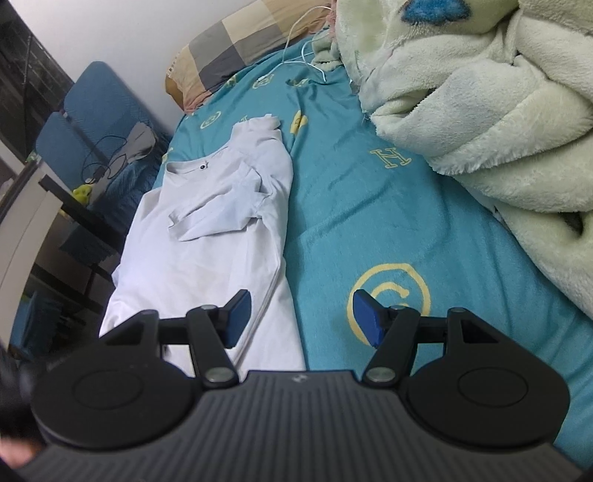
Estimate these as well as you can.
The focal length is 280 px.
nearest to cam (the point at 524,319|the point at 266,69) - the point at 524,319
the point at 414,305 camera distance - 21.4 centimeters
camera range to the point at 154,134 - 107.8 centimeters
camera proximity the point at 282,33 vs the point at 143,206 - the point at 143,206
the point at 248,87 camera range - 73.1 centimeters
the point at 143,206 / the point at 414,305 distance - 57.2 centimeters
